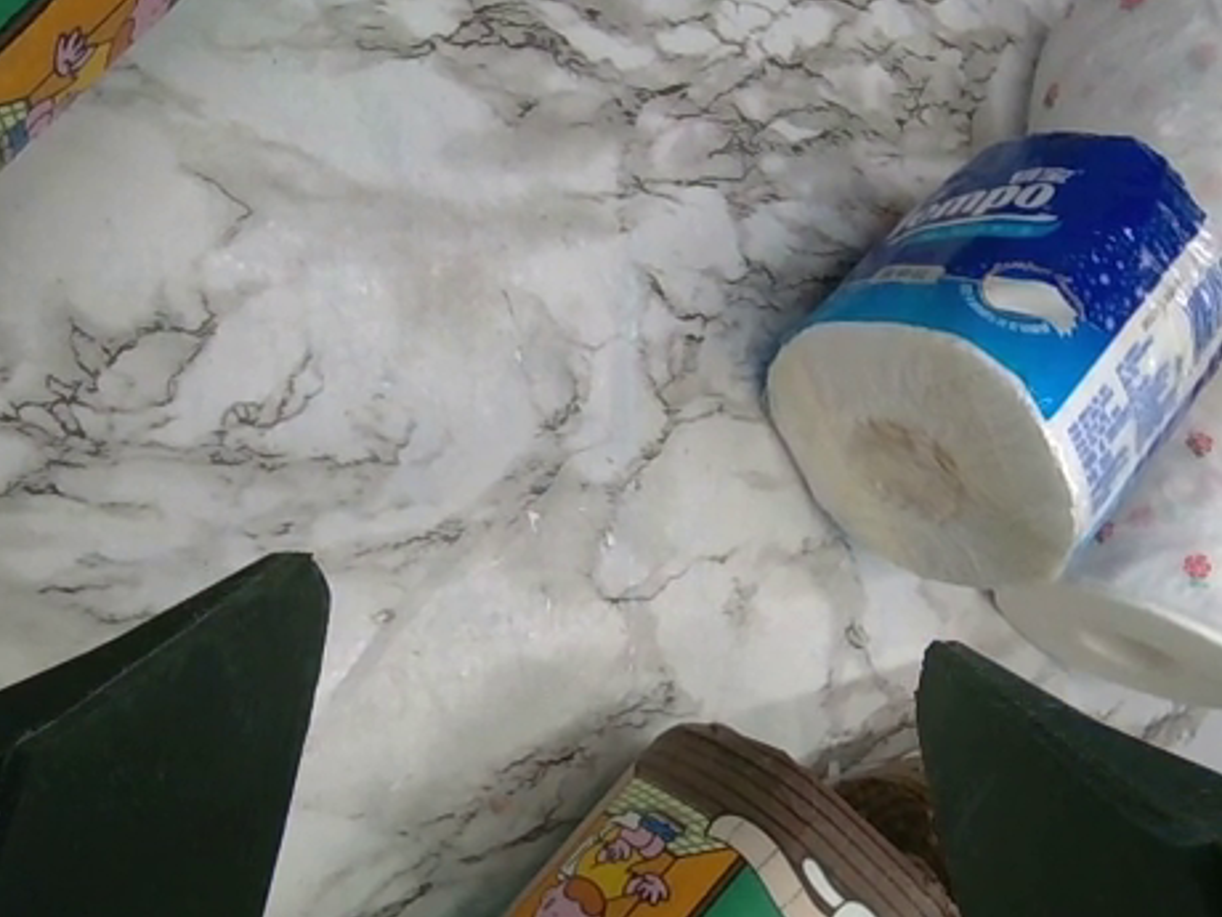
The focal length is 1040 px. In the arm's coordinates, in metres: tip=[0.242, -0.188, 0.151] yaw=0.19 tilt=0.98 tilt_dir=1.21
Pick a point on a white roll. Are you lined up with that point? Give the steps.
White roll: pixel (1218, 46)
Going straight down, the gripper lands at: (282, 572)
Offset right in the image ≈ 0.283 m
Offset up in the image ≈ 0.162 m
Image right, in the arm's axes = (cos(yaw), sin(yaw)) = (cos(0.19), sin(0.19)) = (0.982, 0.189)
Image up, in the arm's axes = (-sin(yaw), cos(yaw)) = (-0.189, 0.982)
Move = offset right * image right + offset up * image up = 0.283 * (0.982, 0.189) + 0.162 * (-0.189, 0.982) = (0.247, 0.213) m
New position = tip + move = (0.242, -0.188) + (0.247, 0.213) = (0.489, 0.025) m
Length of the move = sqrt(0.247^2 + 0.213^2) = 0.326 m
Lined up (within 0.02 m)? 0.326 >= 0.02, so no
